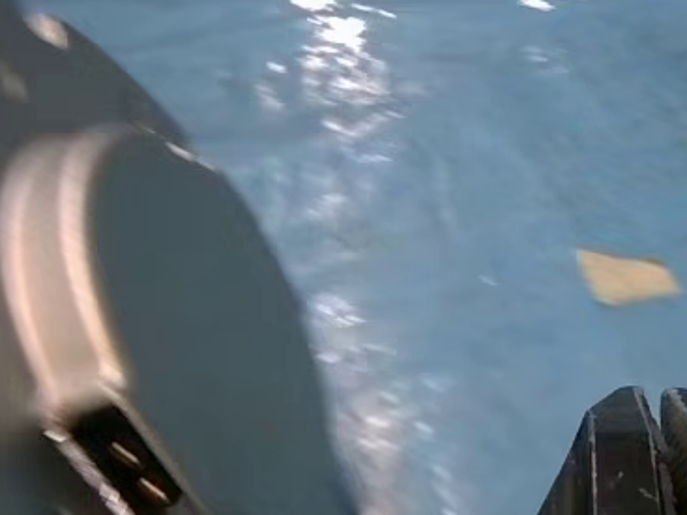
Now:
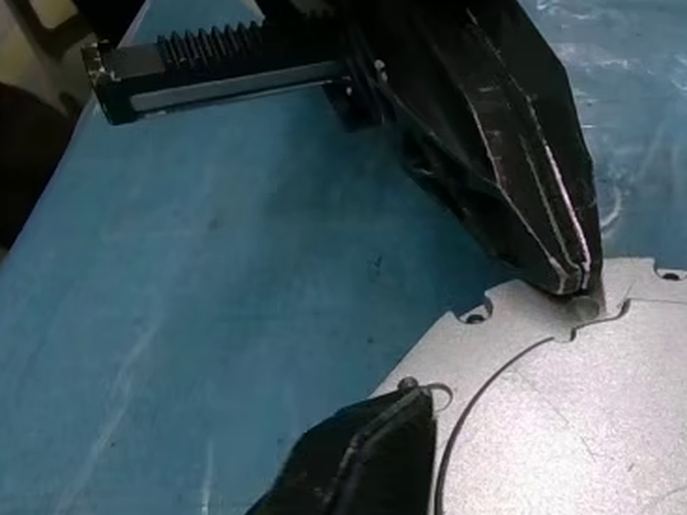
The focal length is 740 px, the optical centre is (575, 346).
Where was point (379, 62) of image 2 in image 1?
out of view
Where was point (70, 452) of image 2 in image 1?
out of view
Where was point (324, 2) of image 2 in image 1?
out of view
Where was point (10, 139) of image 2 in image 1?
out of view
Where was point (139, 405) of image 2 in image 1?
out of view
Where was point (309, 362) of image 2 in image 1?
out of view
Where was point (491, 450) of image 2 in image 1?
out of view
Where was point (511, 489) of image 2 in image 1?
out of view
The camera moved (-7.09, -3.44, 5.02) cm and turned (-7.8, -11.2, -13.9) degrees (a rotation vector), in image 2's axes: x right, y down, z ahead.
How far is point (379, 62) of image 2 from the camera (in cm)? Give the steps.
Same point in image 1: out of view, so can't triangulate
Depth ≈ 13.2 cm
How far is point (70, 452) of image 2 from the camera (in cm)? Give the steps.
Same point in image 1: out of view, so can't triangulate
Depth ≈ 14.6 cm
